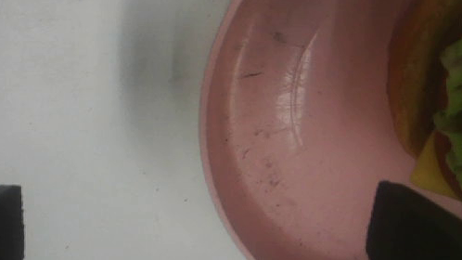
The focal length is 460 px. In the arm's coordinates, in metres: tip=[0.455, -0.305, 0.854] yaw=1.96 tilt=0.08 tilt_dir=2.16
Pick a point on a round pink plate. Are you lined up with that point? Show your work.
Round pink plate: at (290, 171)
Going straight down, the gripper lands at: (177, 95)
Error right in the picture ≈ 0.054 m
Error up in the picture ≈ -0.038 m
Picture right, in the arm's axes = (cos(yaw), sin(yaw)) = (cos(1.96), sin(1.96)) = (-0.379, 0.925)
Picture up, in the arm's axes = (-sin(yaw), cos(yaw)) = (-0.925, -0.379)
Move = error right × picture right + error up × picture up = 0.054 × (-0.379, 0.925) + (-0.038) × (-0.925, -0.379) = (0.015, 0.064) m
Target = tip + move = (0.455, -0.305) + (0.015, 0.064) = (0.470, -0.241) m
Length of the move = √(0.015² + 0.064²) = 0.066 m
Lined up (within 0.02 m)? 0.066 ≥ 0.02, so no
